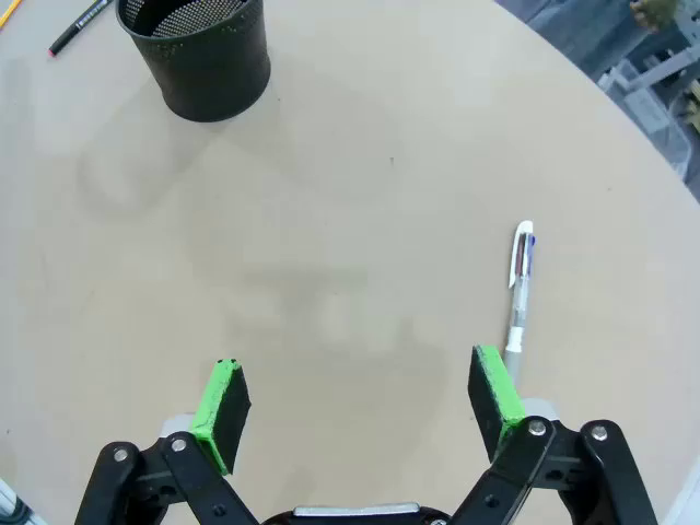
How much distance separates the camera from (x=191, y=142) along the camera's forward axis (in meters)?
0.242

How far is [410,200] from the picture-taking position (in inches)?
10.22

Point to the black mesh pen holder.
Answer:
(202, 50)

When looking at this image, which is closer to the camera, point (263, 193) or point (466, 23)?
point (263, 193)

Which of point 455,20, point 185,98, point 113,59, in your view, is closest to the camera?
point 185,98

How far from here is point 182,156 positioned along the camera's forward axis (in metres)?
0.241

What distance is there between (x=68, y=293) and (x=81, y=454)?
114mm

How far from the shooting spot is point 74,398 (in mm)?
216

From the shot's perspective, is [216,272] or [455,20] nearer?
[216,272]

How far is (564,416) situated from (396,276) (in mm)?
177

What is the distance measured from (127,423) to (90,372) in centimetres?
4.3

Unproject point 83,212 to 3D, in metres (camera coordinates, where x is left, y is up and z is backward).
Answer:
(0.183, 0.040, -0.228)

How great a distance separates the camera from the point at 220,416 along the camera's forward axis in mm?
107

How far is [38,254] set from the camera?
0.722 ft

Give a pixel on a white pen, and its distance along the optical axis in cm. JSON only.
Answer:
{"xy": [521, 284], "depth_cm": 26.3}

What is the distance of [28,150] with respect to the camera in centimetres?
22.3

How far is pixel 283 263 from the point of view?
0.803 ft

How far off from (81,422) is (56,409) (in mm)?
23

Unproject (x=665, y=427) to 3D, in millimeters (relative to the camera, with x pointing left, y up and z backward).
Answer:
(-311, -155, -280)
